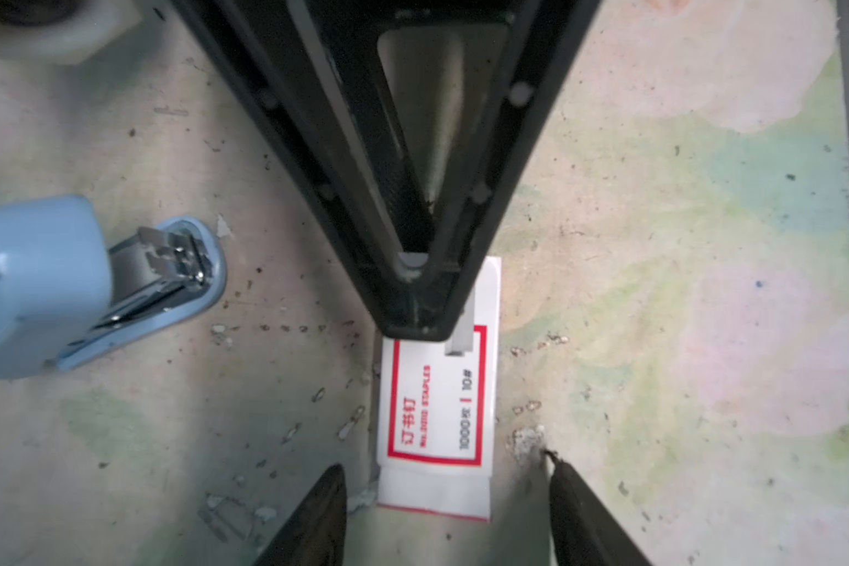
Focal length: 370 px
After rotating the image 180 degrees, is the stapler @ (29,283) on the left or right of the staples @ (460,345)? right
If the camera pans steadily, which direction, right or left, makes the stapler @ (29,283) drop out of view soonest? right
